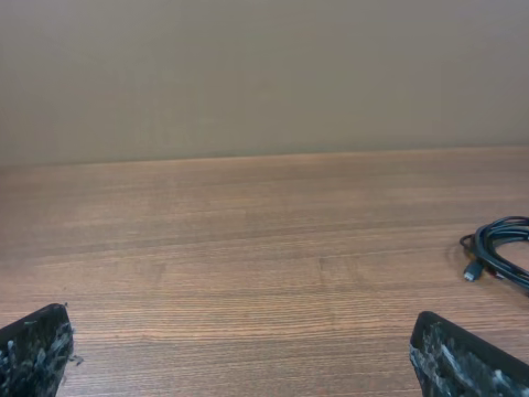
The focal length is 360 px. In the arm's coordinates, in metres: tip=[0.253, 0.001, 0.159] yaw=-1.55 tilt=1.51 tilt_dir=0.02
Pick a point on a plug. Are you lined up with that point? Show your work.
Plug: pixel (474, 269)
Going straight down, the gripper lands: below the picture
Error right in the picture ≈ 0.216 m
Error up in the picture ≈ 0.205 m
Picture right, in the arm's axes = (cos(yaw), sin(yaw)) = (cos(-1.55), sin(-1.55)) = (0.021, -1.000)
Picture up, in the arm's axes = (-sin(yaw), cos(yaw)) = (1.000, 0.021)
Move = error right × picture right + error up × picture up = 0.216 × (0.021, -1.000) + 0.205 × (1.000, 0.021) = (0.210, -0.212) m
Goal = tip + move = (0.253, 0.001) + (0.210, -0.212) = (0.463, -0.211) m
Length of the move = √(0.210² + (-0.212)²) = 0.298 m
Lined up (within 0.02 m)? 0.298 ≥ 0.02, so no
